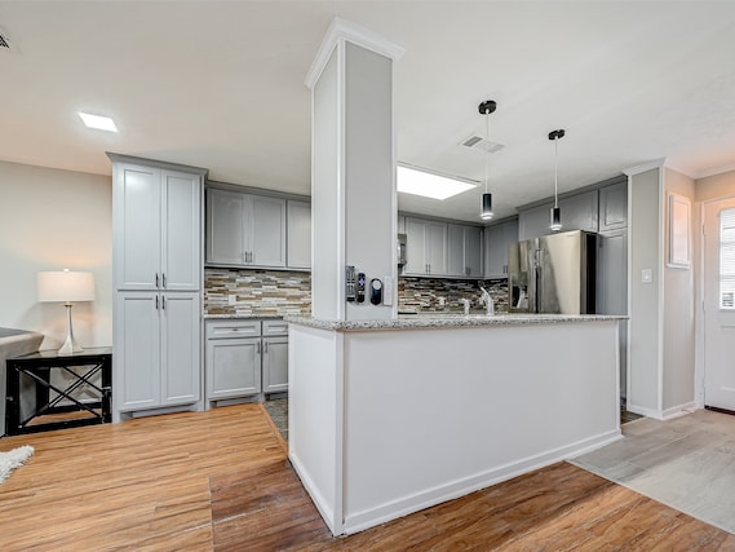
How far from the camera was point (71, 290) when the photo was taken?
2.99m

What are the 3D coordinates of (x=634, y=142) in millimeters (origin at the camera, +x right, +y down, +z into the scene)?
(2181, -1087, 2777)

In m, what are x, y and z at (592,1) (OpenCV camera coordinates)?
(0.97, -1.18, 1.47)

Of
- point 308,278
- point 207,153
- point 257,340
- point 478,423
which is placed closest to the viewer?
point 478,423

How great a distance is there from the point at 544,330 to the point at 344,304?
1387mm

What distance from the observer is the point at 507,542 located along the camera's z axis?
4.87 ft

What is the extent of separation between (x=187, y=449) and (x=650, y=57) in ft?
12.3

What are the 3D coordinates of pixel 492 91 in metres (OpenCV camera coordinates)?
(0.77, -1.13, 2.07)

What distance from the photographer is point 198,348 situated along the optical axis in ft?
10.8

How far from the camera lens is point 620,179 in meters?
3.50

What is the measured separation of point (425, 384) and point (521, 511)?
79 centimetres

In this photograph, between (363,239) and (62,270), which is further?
(62,270)

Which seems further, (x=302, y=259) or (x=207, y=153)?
(x=302, y=259)

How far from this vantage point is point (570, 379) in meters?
2.30

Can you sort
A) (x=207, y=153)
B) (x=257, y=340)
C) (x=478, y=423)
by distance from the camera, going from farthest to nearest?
(x=257, y=340) > (x=207, y=153) > (x=478, y=423)

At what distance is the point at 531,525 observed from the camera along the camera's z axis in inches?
62.9

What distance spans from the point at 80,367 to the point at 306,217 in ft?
9.14

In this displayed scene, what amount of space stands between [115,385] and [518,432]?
325cm

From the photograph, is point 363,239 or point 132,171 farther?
point 132,171

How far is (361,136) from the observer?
163cm

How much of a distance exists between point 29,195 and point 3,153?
411mm

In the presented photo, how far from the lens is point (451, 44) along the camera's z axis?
1687 millimetres

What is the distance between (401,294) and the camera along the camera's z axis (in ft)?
17.2
